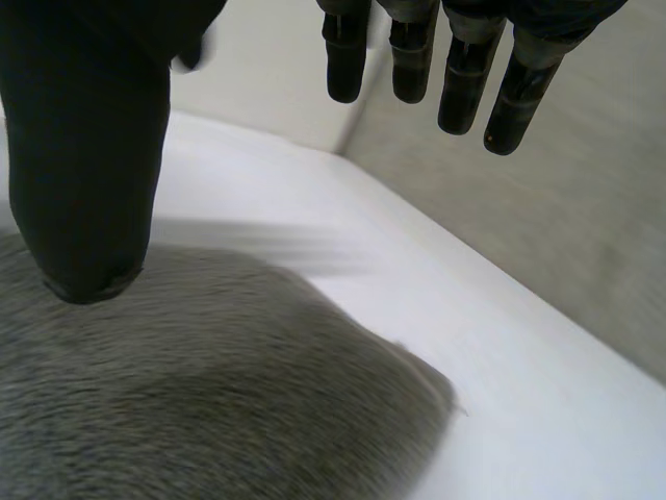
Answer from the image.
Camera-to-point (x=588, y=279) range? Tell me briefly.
61.4 cm or so.
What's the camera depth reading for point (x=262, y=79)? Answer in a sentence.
I'd say 75.2 cm.
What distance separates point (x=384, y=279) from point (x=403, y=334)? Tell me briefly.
9.2 cm or so.
